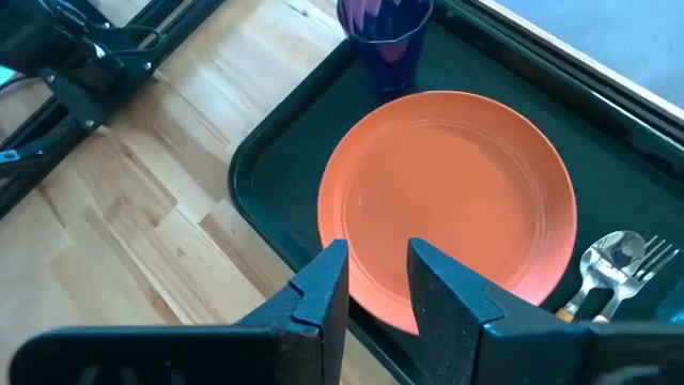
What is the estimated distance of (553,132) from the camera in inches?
14.86

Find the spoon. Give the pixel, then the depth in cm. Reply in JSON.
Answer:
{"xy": [610, 255], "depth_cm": 33.6}

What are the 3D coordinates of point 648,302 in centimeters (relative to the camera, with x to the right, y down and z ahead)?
(28.5, 10.3, 32.6)

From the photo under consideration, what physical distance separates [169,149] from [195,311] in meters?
0.211

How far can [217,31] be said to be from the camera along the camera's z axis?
19.24 inches

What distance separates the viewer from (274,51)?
1.524ft

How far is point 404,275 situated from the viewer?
363mm

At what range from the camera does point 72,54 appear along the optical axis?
0.390m

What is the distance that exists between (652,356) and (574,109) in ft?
1.372

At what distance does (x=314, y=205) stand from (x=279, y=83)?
0.172m

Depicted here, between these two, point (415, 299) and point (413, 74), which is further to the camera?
point (413, 74)

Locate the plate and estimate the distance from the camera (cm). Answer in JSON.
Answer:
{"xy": [449, 203], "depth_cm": 37.4}

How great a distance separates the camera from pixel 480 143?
1.237 ft

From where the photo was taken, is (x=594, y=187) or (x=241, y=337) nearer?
(x=241, y=337)

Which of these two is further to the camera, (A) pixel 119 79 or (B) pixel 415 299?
(A) pixel 119 79

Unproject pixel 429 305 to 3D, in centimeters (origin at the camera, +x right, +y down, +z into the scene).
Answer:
(2.0, 2.7, 8.5)

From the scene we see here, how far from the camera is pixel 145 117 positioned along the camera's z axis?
47.2 centimetres

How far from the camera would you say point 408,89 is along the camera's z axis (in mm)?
417
